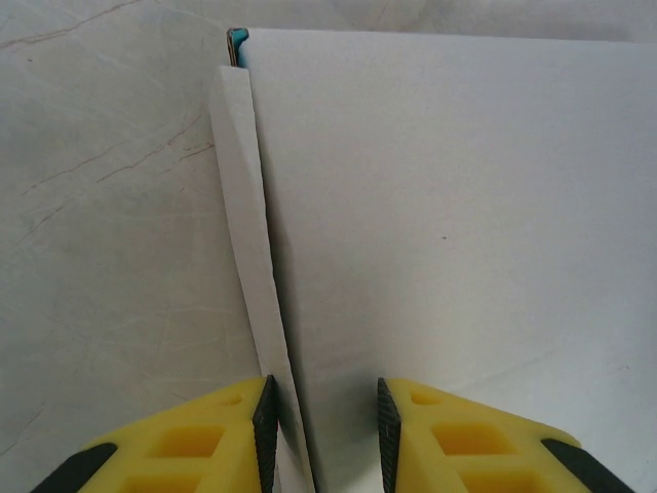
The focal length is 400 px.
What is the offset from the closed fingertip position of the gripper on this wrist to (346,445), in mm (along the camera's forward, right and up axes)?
(3, 5, -12)

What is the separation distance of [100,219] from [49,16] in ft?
0.147

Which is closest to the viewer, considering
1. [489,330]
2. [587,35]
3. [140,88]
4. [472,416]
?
[472,416]

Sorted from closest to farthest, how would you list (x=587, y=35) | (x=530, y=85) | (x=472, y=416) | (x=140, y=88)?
(x=472, y=416) → (x=140, y=88) → (x=530, y=85) → (x=587, y=35)

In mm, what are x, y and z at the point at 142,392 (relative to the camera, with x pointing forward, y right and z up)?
(97, -44, -35)

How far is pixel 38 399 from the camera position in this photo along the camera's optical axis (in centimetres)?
8.8

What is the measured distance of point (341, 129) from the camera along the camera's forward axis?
0.347ft

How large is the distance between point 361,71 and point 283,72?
2.4 cm

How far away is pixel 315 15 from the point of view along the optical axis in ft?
0.371

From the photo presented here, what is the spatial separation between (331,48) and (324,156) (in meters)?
0.031

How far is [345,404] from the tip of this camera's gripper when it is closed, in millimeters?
5

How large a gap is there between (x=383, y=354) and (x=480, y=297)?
0.038 metres

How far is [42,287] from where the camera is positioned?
0.088 metres

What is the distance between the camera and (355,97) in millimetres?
110

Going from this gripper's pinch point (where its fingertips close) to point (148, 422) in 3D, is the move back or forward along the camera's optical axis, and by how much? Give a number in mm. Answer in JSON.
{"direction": "back", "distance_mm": 24}

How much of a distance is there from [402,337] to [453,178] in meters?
0.049

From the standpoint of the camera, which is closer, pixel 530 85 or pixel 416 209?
pixel 416 209

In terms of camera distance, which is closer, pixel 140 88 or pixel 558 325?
pixel 140 88

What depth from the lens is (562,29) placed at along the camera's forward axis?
0.157 metres

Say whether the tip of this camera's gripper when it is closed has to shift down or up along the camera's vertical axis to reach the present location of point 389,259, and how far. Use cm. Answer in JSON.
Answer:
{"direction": "up", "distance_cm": 3.2}

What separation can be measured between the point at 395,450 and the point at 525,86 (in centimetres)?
13.0

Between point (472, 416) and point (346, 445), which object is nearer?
point (472, 416)

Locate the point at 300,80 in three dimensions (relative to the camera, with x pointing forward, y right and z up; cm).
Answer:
(10.3, -0.6, 4.3)

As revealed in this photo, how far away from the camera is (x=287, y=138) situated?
9.9 cm

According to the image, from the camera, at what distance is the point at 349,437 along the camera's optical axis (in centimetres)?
9.6

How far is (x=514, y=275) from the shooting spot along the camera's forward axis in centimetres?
12.6

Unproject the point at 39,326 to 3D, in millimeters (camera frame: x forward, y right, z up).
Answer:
(88, -62, -17)
